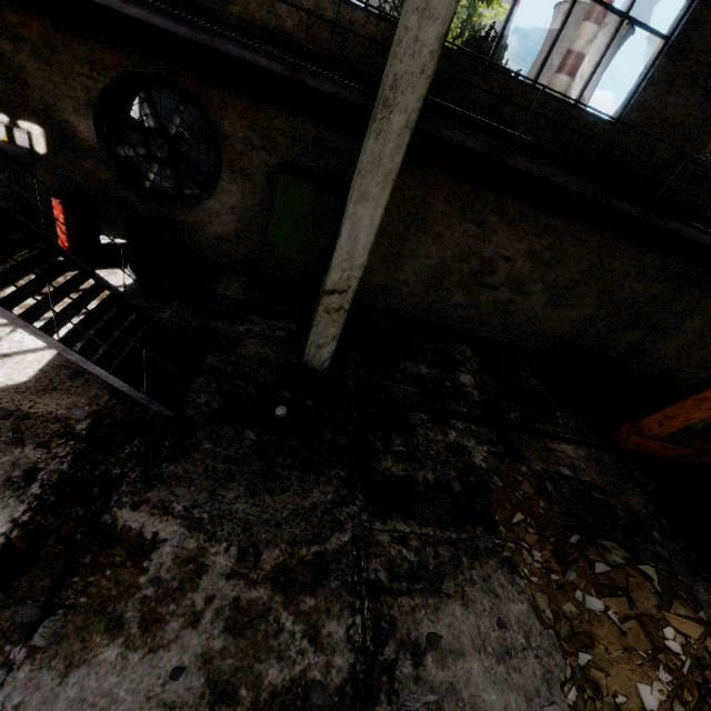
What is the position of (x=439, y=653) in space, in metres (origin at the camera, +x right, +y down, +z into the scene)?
(0.82, 2.92, 3.48)

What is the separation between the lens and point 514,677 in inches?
139

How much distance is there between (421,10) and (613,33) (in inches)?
193

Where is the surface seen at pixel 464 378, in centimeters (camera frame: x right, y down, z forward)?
(234, 49, 761)

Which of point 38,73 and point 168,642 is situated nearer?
point 168,642

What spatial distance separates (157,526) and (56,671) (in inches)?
45.5

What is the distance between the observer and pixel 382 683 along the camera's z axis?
10.4ft

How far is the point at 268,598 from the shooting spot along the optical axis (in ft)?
11.1

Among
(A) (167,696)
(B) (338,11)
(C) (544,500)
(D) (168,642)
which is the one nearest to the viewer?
(A) (167,696)

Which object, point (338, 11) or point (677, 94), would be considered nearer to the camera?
point (338, 11)

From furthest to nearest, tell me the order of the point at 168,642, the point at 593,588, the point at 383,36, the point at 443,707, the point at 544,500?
1. the point at 383,36
2. the point at 544,500
3. the point at 593,588
4. the point at 443,707
5. the point at 168,642

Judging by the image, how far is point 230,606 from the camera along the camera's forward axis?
10.7 ft

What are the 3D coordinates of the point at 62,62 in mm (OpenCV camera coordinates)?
(-4841, -4841, 5879)

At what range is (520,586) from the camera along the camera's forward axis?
430cm

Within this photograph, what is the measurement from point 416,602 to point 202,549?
7.51 ft

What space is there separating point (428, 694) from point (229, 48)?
22.8 feet

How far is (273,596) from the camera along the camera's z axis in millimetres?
3422

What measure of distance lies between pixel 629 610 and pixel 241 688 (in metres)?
4.12

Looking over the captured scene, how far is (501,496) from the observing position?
17.4 ft

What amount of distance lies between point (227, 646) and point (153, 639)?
59cm

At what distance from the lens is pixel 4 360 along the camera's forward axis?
4484mm

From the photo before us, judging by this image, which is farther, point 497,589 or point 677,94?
point 677,94

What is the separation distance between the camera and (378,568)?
3.94 metres
